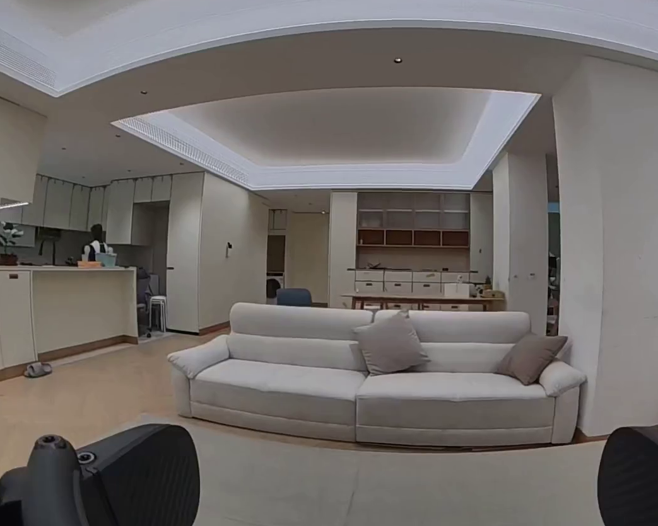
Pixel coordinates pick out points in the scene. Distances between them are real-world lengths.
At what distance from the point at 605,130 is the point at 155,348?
16.290 feet

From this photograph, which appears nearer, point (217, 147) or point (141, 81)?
point (141, 81)

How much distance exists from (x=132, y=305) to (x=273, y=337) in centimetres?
260.3

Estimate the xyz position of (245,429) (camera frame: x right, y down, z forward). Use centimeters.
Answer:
(-57.5, 106.7, 216.0)

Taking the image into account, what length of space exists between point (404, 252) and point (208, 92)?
396.3 centimetres

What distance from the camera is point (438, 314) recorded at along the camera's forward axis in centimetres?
251.0

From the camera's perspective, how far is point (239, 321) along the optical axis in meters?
2.848

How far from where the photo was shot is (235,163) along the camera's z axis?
215.92 inches

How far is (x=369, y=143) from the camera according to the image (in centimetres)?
451.5

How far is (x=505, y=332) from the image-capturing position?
229.1 cm

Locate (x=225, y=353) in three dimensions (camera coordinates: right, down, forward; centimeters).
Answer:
(-82.6, 70.1, 271.7)

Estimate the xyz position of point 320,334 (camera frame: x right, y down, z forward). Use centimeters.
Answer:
(-7.5, 53.3, 267.0)

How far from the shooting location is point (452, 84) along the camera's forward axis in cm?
220.7

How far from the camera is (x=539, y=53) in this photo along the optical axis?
5.319ft

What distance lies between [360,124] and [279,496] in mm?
3789

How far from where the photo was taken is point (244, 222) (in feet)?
21.080

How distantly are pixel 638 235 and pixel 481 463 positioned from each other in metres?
1.543

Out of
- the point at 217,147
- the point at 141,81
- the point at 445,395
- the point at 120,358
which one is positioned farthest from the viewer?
the point at 217,147

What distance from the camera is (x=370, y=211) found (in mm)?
5764

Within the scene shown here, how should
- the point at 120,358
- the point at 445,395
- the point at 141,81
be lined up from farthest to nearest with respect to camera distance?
the point at 120,358
the point at 141,81
the point at 445,395

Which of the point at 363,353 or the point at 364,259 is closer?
the point at 363,353

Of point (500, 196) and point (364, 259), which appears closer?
point (500, 196)

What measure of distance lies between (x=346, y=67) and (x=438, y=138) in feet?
7.926
